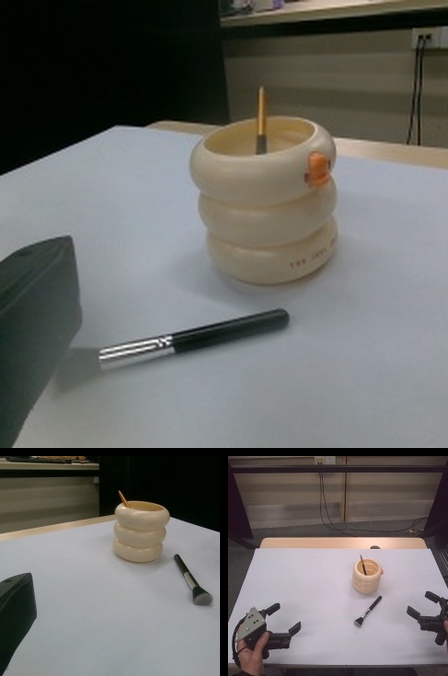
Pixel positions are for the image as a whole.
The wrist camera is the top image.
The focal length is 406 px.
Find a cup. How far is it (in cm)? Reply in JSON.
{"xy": [265, 198], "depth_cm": 25.6}
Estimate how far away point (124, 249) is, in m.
0.372
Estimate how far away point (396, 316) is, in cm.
25.6
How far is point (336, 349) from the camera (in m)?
0.240
